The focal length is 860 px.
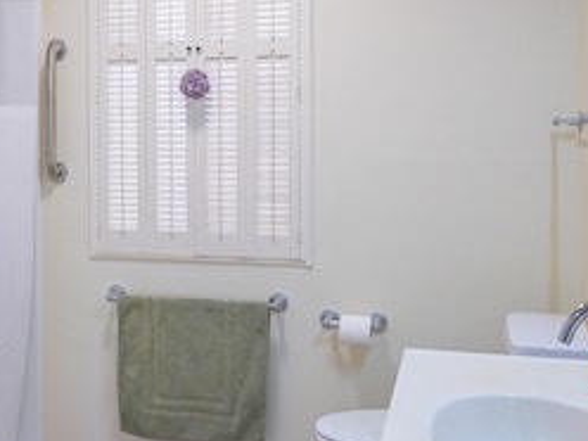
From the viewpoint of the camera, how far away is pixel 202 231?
117 inches

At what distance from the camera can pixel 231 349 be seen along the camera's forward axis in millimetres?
2936

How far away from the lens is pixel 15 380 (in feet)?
9.60

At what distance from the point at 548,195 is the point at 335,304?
0.76 m

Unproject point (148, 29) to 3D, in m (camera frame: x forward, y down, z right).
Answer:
(2.96, -0.67, -0.51)

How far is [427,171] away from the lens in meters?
2.87

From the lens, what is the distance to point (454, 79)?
284cm

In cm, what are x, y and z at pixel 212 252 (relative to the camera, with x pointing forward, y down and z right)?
(299, 11, -29)

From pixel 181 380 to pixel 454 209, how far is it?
3.53 ft

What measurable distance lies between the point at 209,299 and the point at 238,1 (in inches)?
40.2

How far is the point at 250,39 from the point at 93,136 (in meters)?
0.66

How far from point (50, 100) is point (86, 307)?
2.49ft

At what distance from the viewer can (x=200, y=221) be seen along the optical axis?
2.98 metres

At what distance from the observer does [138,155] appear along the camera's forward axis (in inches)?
118

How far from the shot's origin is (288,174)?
9.59 ft

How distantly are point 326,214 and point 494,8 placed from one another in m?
0.84

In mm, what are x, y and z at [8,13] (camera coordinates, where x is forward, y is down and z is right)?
(2828, -706, -971)

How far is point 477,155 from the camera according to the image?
285cm
